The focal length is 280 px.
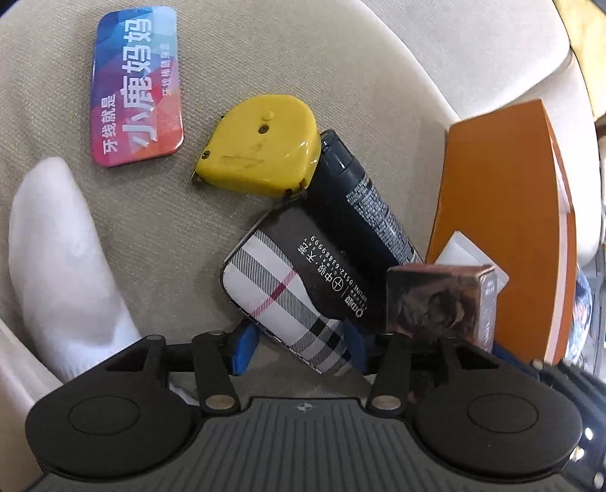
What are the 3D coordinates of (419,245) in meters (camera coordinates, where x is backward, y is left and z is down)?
(-0.213, -0.085, -0.006)

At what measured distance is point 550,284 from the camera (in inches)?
5.17

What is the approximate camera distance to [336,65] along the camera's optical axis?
0.568ft

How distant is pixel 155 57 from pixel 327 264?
134 mm

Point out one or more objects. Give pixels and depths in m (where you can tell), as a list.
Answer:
- yellow tape measure [261, 147]
- colourful flat tin [136, 86]: 0.089 m
- plaid tin [279, 299]: 0.130 m
- dark spray can [363, 212]
- white sock [56, 246]

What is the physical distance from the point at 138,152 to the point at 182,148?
24mm

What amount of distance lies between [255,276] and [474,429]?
0.105 m

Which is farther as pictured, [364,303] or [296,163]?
[364,303]

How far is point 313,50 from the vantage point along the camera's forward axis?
16.2cm

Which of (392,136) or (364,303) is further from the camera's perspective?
(392,136)

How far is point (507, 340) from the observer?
142 millimetres

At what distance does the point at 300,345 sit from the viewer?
0.455ft

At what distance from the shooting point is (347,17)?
0.187 m

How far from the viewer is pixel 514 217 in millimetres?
171

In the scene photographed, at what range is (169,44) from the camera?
0.095m

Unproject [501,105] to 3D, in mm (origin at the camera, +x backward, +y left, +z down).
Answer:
(-347, -319, -250)

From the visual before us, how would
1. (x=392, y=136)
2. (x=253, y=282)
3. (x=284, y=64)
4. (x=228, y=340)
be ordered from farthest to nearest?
1. (x=392, y=136)
2. (x=284, y=64)
3. (x=253, y=282)
4. (x=228, y=340)

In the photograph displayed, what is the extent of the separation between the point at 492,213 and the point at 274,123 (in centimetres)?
17.8
